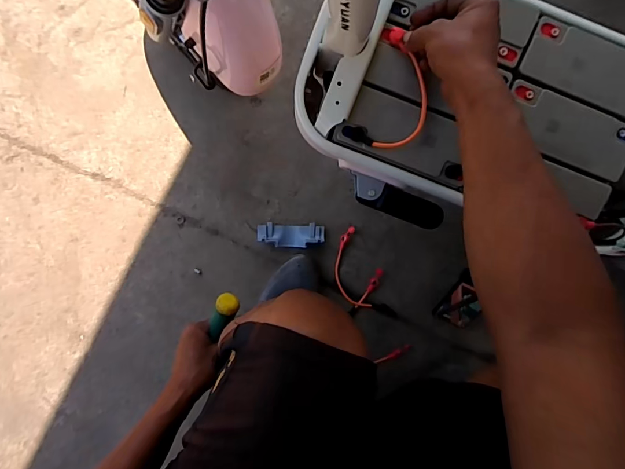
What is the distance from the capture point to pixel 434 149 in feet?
1.55

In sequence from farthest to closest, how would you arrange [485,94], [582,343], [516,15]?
[516,15] → [485,94] → [582,343]

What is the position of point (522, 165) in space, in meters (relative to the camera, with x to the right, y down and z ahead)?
(0.177, -0.058, 0.326)

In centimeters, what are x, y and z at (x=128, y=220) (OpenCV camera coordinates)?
(-35.6, -2.6, 69.7)

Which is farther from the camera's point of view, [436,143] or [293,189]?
[293,189]

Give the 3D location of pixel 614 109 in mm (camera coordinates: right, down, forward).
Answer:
(366, -152, 474)

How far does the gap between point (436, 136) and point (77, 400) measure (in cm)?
77.6

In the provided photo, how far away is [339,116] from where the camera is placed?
17.70 inches

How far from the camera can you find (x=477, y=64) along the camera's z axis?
0.35m

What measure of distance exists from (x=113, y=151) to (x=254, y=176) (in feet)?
0.90

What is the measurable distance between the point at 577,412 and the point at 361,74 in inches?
14.89

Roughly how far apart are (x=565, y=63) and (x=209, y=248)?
0.61 meters

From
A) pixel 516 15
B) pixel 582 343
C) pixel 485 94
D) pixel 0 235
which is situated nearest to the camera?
pixel 582 343

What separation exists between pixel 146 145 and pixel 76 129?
0.432 feet

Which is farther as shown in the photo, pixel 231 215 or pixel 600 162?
pixel 231 215

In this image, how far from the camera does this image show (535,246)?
11.98 inches

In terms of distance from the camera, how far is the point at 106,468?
394 mm

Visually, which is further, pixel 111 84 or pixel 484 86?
pixel 111 84

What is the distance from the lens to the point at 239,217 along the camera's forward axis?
2.385ft

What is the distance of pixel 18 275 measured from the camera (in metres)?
0.67

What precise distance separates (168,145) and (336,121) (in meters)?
0.40

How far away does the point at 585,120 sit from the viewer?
469mm

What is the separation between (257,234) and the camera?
71.6cm
